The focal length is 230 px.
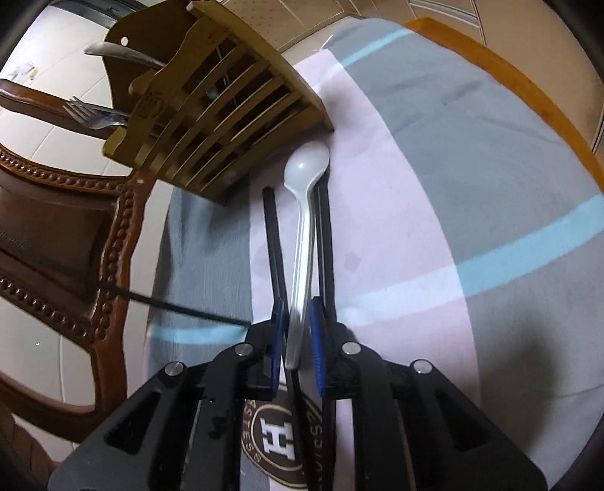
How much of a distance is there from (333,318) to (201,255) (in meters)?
0.164

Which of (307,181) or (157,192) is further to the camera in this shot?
(157,192)

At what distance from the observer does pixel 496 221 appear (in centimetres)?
7.2

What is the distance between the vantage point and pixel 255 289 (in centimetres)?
16.0

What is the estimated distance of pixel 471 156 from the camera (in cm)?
8.5

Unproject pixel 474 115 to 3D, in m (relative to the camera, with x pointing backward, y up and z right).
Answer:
(-0.085, 0.072, 0.097)

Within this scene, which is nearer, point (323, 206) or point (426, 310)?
point (426, 310)

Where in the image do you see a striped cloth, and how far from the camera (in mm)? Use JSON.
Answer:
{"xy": [471, 158], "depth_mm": 85}

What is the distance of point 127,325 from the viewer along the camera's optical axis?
18.7 cm

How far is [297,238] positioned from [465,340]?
4.15 inches

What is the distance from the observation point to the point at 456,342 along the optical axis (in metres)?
0.071

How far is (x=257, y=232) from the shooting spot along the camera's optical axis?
17.8 centimetres

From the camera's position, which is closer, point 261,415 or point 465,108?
point 465,108

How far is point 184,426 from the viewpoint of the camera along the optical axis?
4.5 centimetres

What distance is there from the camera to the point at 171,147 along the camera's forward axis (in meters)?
0.148

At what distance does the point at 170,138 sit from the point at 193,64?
63 millimetres

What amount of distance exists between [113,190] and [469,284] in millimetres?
325

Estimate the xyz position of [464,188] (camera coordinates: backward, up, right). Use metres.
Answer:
(-0.086, 0.027, 0.077)
